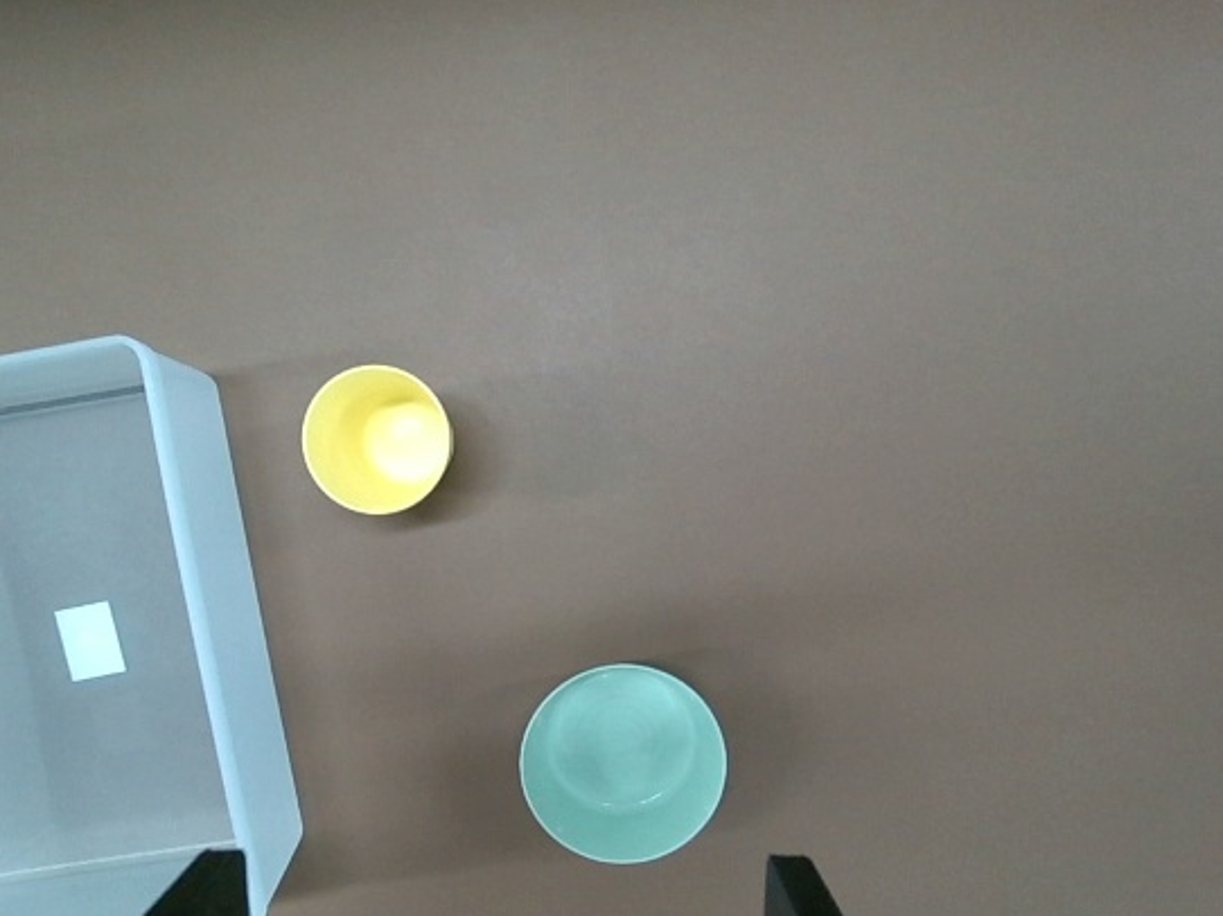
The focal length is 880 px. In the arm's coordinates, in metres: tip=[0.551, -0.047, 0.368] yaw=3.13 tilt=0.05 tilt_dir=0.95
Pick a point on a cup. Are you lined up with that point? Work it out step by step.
Cup: pixel (621, 752)
Spot straight below the gripper: (567, 561)
Gap right in the picture ≈ 0.031 m
Gap up in the picture ≈ -0.122 m
Picture right, in the arm's axes = (cos(yaw), sin(yaw)) = (cos(3.13), sin(3.13)) = (-1.000, 0.012)
Picture up, in the arm's axes = (-sin(yaw), cos(yaw)) = (-0.012, -1.000)
Move = gap right × picture right + gap up × picture up = 0.031 × (-1.000, 0.012) + (-0.122) × (-0.012, -1.000) = (-0.030, 0.122) m
New position = tip + move = (0.551, -0.047) + (-0.030, 0.122) = (0.521, 0.075) m
Distance to move = √((-0.030)² + 0.122²) = 0.126 m
Lined up (within 0.02 m)? 0.126 ≥ 0.02, so no
